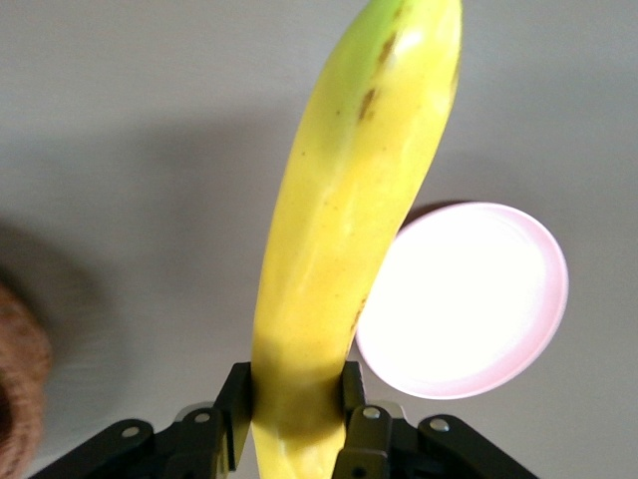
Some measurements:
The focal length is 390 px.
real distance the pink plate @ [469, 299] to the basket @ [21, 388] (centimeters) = 36.9
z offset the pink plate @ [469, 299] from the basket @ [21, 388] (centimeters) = 8.9
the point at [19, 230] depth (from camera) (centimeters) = 30.5
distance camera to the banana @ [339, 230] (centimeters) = 11.2
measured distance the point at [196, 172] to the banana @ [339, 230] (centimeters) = 22.6
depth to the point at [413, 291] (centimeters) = 35.5
